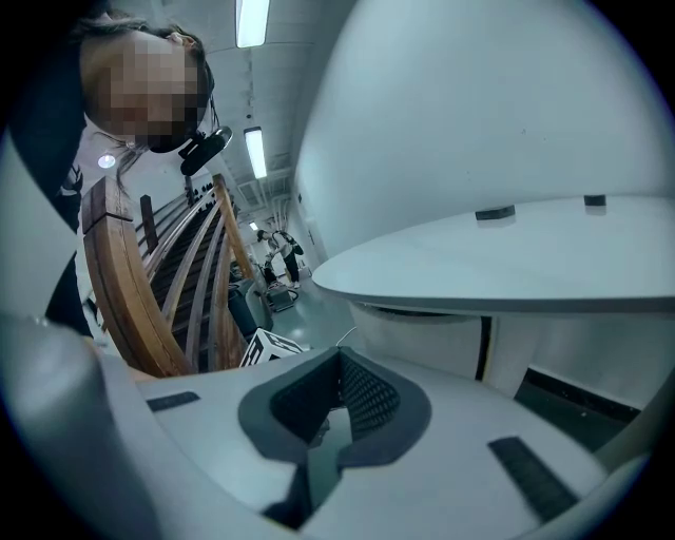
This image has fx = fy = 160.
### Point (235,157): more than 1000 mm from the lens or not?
Yes.

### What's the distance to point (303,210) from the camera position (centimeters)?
Estimated at 322.8 cm.

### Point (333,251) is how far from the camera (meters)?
Somewhere near 2.432 m.

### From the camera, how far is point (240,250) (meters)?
It's 2.212 m away.

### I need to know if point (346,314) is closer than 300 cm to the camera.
Yes.

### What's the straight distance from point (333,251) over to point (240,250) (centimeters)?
Just about 144.3 cm.

